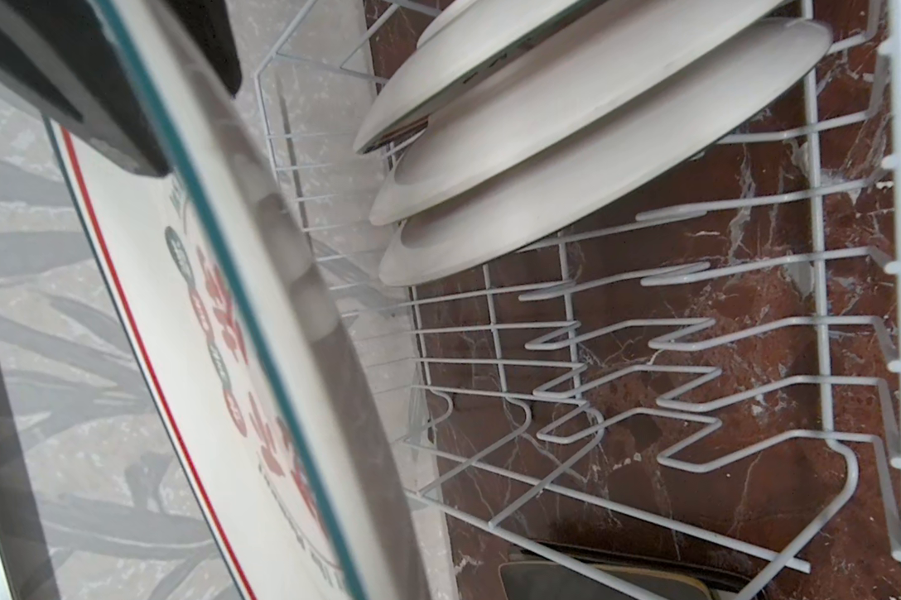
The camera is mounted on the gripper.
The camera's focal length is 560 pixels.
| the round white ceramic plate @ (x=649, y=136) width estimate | 0.8 inches |
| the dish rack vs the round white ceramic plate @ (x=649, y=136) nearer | The round white ceramic plate |
